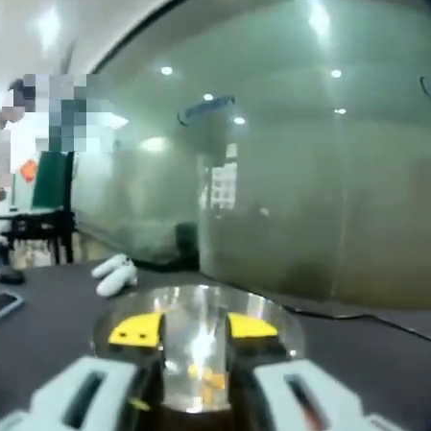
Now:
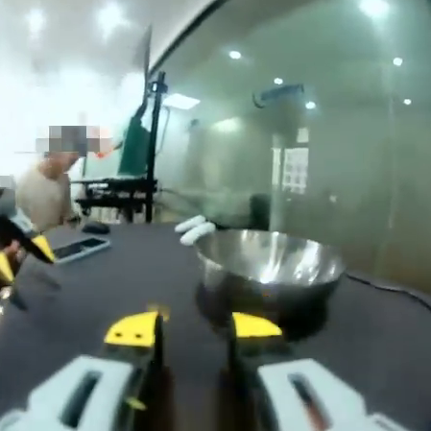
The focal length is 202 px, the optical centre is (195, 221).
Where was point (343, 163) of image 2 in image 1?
[280, 182]
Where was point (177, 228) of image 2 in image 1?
[94, 273]
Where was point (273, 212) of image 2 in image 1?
[201, 237]
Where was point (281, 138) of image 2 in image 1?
[207, 158]
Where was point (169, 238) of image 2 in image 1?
[86, 285]
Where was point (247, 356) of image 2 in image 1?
on the gripper
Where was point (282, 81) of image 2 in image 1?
[212, 96]
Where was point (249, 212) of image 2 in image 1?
[175, 243]
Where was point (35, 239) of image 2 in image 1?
moved
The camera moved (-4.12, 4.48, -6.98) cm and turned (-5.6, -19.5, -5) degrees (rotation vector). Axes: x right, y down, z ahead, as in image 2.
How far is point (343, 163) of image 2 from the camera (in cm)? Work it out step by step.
Same point in image 1: (280, 182)
Lens distortion: too large to triangulate
Depth by eye ≈ 41.2 cm
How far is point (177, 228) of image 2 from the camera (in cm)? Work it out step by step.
Same point in image 1: (94, 273)
Lens distortion: too large to triangulate
Depth by eye ≈ 63.6 cm
